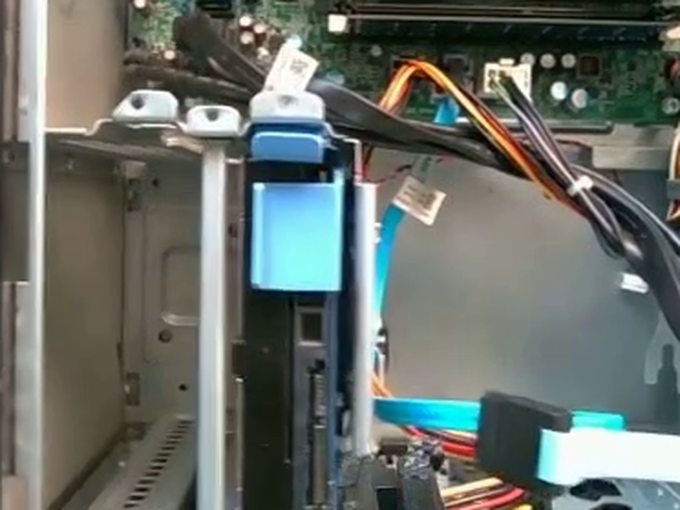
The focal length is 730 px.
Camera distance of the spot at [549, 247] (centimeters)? 33.8
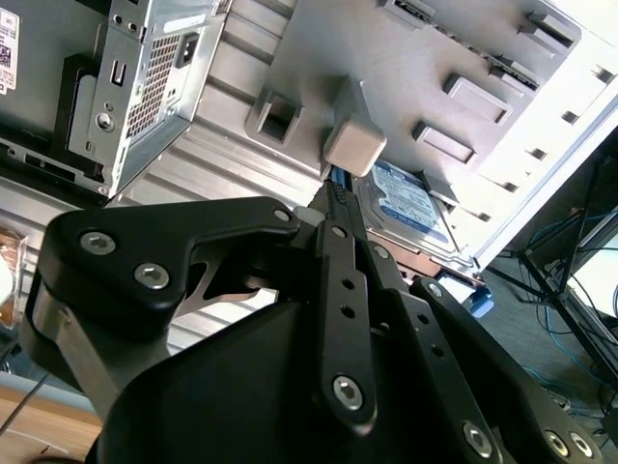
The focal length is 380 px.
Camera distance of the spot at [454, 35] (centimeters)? 30.3
